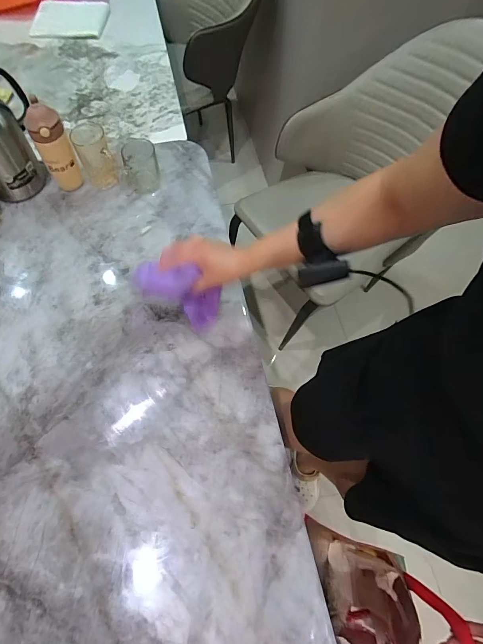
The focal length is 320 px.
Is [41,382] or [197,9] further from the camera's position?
[197,9]

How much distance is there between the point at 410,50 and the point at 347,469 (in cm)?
126.1

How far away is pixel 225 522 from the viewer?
0.495m

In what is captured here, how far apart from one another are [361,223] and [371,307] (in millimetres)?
1239

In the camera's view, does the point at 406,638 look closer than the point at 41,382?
No

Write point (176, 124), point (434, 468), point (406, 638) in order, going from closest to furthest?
point (434, 468)
point (406, 638)
point (176, 124)

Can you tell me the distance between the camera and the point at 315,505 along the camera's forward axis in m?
1.185

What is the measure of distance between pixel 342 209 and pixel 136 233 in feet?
1.593

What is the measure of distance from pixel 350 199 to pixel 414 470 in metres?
0.362

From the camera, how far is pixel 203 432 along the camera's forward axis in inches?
21.72

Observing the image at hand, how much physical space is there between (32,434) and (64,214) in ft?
1.724

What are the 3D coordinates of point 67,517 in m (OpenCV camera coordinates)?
(-0.296, 0.330, 0.461)

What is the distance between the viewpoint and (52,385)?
55.1 centimetres

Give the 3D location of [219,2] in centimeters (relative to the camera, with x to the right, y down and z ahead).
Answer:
(-14.8, -154.7, 166.2)

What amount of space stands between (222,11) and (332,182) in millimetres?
1085

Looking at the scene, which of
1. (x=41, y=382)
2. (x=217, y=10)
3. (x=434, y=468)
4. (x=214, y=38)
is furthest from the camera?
(x=217, y=10)

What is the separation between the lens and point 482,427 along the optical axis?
44.1cm

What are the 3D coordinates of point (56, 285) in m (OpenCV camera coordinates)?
(-0.418, -0.076, 0.643)

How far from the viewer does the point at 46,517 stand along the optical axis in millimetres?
456

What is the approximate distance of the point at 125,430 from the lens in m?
0.531

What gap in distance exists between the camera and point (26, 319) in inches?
23.68

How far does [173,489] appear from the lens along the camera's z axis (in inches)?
19.84

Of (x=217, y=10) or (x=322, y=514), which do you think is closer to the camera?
(x=322, y=514)
